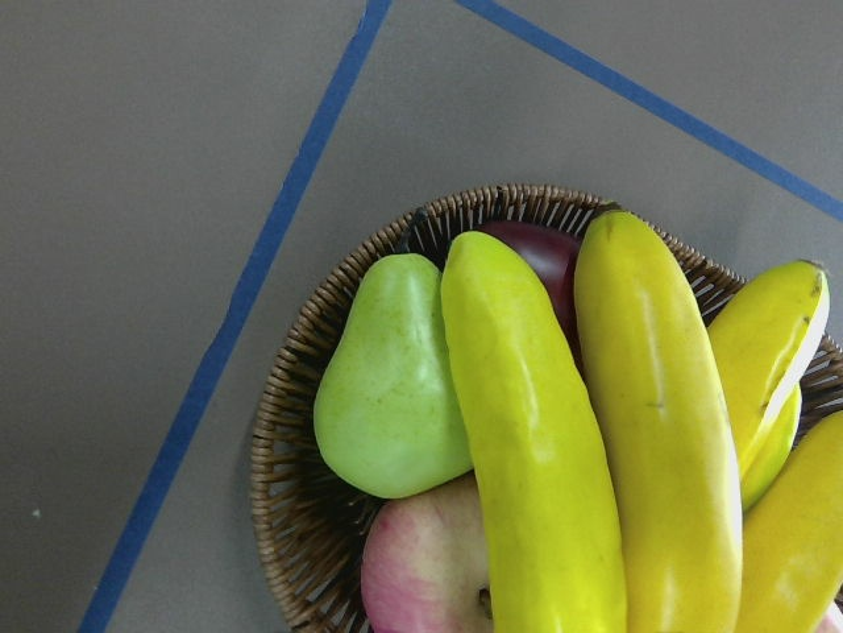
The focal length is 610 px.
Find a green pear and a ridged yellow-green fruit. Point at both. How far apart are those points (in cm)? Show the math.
Green pear: pixel (387, 421), depth ≈ 21.0 cm
Ridged yellow-green fruit: pixel (648, 359), depth ≈ 19.3 cm
Gap across the image ≈ 8.7 cm
Depth gap = 21.0 − 19.3 = 1.7 cm
Total distance = √(gap across the image² + depth gap²) = √(8.7² + 1.7²) = 8.9 cm
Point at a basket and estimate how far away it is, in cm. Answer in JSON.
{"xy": [311, 520], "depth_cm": 25.1}
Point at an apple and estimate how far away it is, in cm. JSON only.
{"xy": [426, 563], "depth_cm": 21.2}
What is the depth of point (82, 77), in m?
0.26
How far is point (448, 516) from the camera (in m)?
0.22
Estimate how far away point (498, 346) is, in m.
0.19
